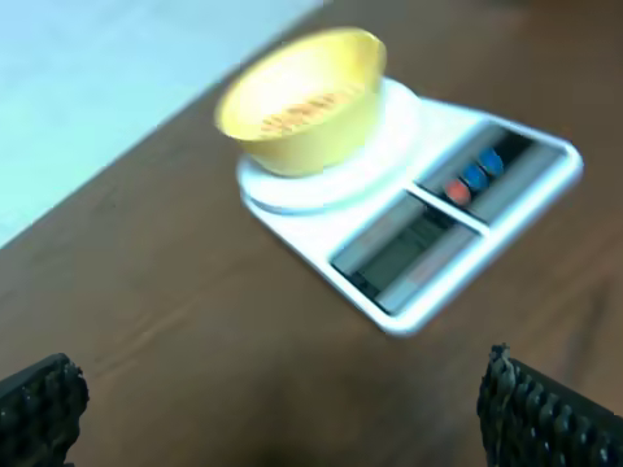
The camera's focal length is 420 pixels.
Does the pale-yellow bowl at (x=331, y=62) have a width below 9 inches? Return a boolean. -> True
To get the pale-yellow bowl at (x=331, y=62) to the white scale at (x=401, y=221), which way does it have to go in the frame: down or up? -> down
